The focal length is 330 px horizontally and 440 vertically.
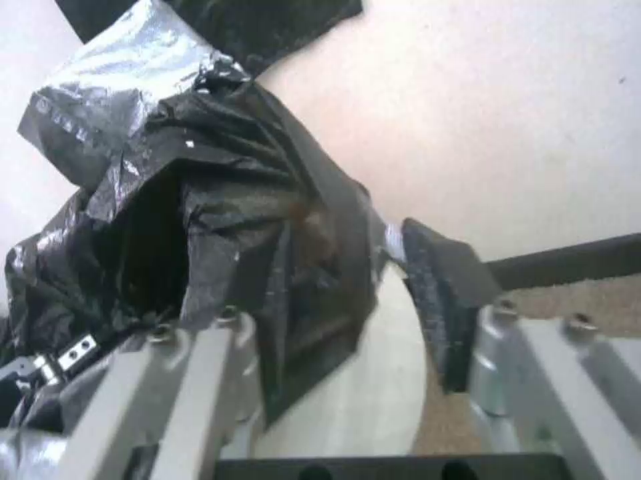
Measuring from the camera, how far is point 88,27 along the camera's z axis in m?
0.34
